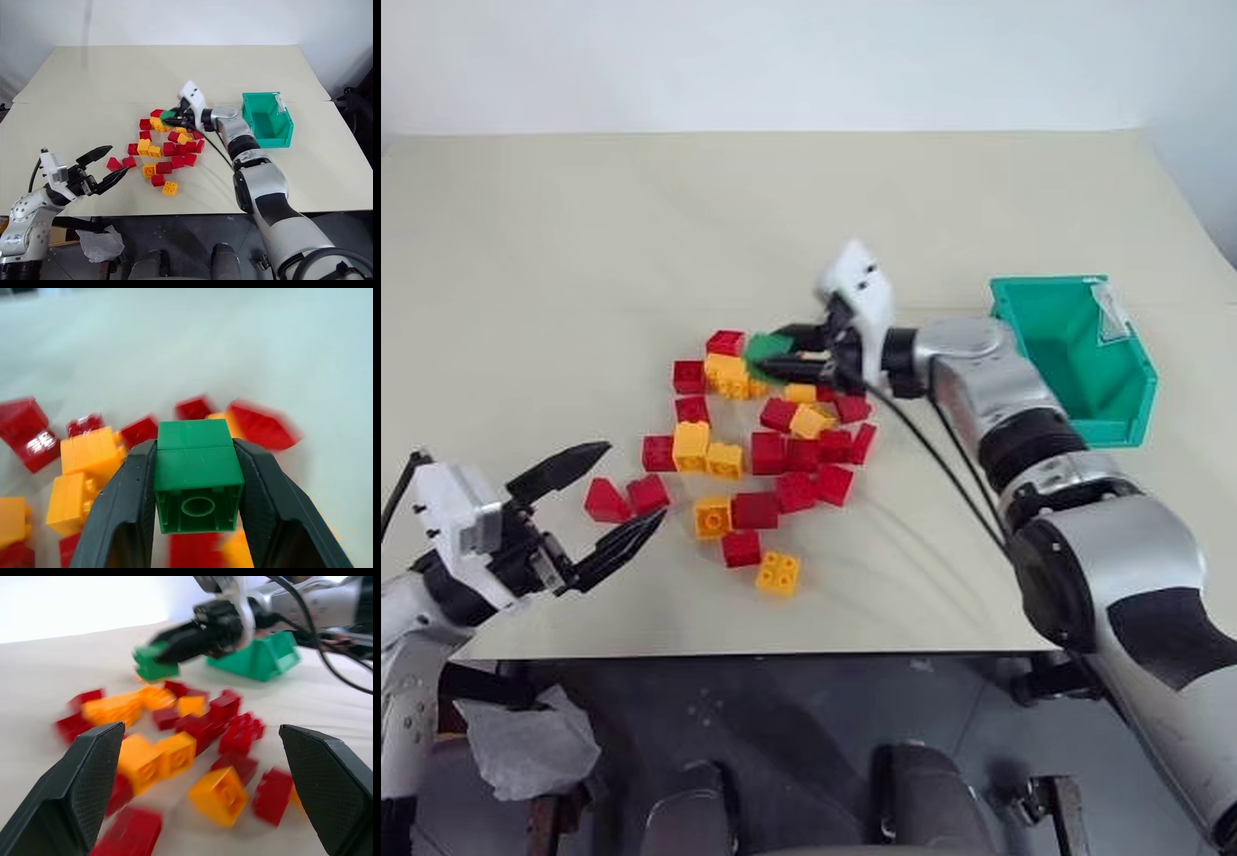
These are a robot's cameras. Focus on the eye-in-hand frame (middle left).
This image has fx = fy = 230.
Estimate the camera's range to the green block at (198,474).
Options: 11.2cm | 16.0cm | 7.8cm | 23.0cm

7.8cm

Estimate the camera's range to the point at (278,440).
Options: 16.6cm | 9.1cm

16.6cm

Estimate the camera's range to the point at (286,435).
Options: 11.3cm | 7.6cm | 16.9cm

16.9cm

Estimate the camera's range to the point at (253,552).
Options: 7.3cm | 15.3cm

7.3cm

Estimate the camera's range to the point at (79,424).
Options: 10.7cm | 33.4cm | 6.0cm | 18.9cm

18.9cm

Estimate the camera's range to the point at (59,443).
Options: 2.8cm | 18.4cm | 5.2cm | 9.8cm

18.4cm

